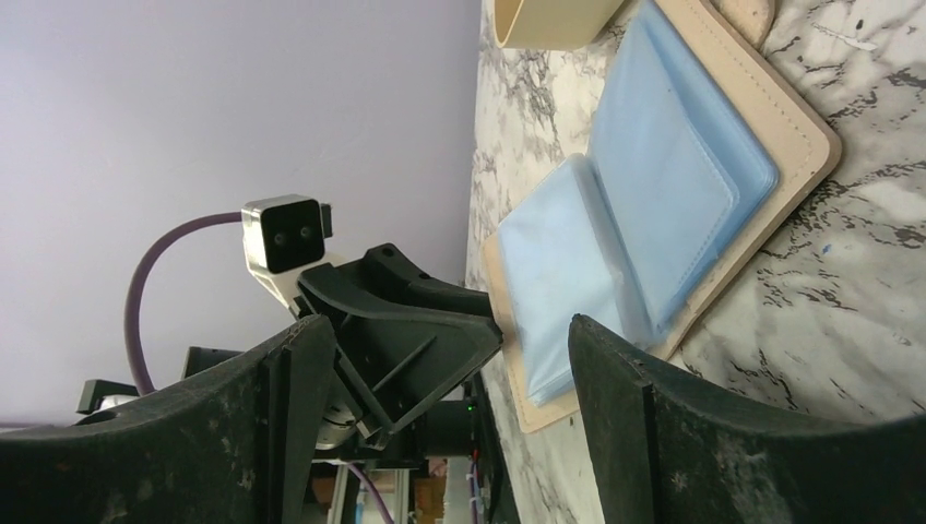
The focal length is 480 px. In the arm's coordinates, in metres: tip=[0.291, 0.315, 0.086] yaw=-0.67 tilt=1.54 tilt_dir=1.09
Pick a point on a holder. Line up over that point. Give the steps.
Holder: at (803, 142)
Going straight down, the gripper lands at: (643, 333)
Gap right in the picture ~ 0.074 m
Gap up in the picture ~ 0.014 m
Picture right, in the arm's axes = (cos(yaw), sin(yaw)) = (cos(-0.67), sin(-0.67)) = (0.784, -0.621)
Picture up, in the arm's axes = (-sin(yaw), cos(yaw)) = (0.621, 0.784)
Move = gap right * picture right + gap up * picture up = 0.074 * (0.784, -0.621) + 0.014 * (0.621, 0.784) = (0.067, -0.035) m
Target = tip + move = (0.291, 0.315) + (0.067, -0.035) = (0.358, 0.280) m
Length of the move = sqrt(0.067**2 + (-0.035)**2) = 0.076 m
Already lined up (within 0.02 m)? 0.076 >= 0.02, so no
